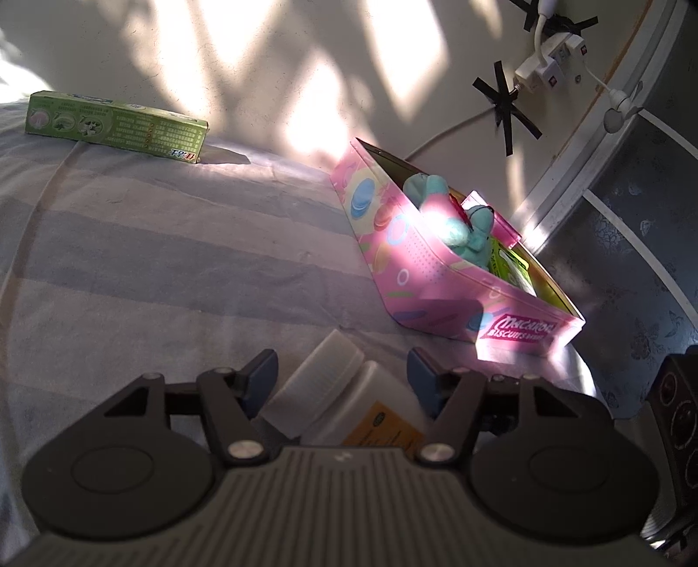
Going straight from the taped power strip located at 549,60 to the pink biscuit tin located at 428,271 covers 45.1 centimeters.
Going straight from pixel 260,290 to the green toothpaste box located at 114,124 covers 21.9 centimeters.
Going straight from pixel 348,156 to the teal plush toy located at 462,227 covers 19.3 centimeters.
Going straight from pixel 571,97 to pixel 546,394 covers 72.8 centimeters.
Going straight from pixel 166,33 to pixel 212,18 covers 5.7 centimeters.
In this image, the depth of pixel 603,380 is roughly 50.0 centimeters.
